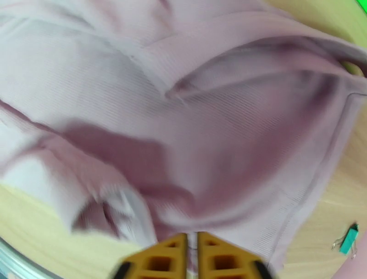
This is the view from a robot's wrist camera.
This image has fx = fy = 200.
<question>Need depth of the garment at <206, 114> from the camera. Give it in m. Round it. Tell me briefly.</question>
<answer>The garment at <206, 114> sits 0.12 m from the camera.</answer>
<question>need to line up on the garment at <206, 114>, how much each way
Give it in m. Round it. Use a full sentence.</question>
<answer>The planar move that aligns the end effector with the garment at <206, 114> is 0.01 m right and 0.05 m up.</answer>
